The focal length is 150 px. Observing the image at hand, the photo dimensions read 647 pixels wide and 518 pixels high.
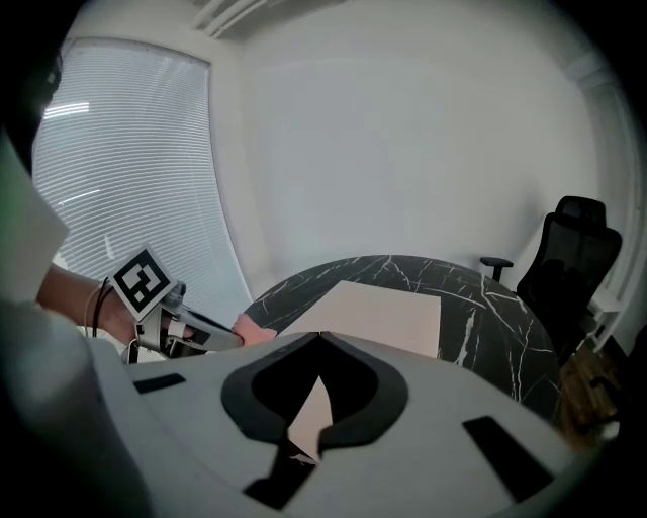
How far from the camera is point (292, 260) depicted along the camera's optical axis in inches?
47.28

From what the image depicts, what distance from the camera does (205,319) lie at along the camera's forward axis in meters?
0.203

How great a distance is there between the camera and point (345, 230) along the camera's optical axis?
3.151 feet

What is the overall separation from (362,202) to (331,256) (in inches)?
16.43

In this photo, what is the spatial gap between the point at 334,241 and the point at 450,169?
81.7 cm

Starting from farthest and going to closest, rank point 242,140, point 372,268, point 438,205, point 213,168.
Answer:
point 242,140
point 213,168
point 438,205
point 372,268

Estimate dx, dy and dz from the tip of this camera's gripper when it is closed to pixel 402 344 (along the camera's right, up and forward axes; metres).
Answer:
(0.124, -0.077, 0.089)

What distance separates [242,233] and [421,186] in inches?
47.47

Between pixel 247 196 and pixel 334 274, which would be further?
pixel 247 196

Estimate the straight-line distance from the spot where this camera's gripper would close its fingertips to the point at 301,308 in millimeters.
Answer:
324

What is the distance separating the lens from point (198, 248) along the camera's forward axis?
78.5 cm

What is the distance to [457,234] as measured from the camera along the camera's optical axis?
715 mm

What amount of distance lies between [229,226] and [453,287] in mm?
1235

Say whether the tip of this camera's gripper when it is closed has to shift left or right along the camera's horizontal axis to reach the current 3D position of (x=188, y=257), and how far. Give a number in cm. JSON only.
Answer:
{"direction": "left", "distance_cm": 80.1}

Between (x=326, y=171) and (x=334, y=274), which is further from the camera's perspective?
(x=326, y=171)

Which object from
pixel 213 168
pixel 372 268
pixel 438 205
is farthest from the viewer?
pixel 213 168

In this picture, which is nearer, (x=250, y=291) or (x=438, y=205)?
(x=438, y=205)

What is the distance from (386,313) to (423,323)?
68 mm

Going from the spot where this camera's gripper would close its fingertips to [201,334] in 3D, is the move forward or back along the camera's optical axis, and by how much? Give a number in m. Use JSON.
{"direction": "forward", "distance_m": 0.043}

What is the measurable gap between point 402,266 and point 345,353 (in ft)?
1.812

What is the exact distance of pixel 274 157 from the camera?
92.6 cm

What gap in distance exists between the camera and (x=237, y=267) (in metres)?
1.031

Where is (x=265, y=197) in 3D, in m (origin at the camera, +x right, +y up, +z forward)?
(-0.450, 0.455, 1.073)

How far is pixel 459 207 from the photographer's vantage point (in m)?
0.665

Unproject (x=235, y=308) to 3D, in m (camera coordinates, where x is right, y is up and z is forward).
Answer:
(-0.674, -0.380, 1.023)

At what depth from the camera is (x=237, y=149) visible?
90.4 cm

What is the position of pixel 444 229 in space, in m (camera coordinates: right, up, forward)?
(0.686, 0.163, 0.737)
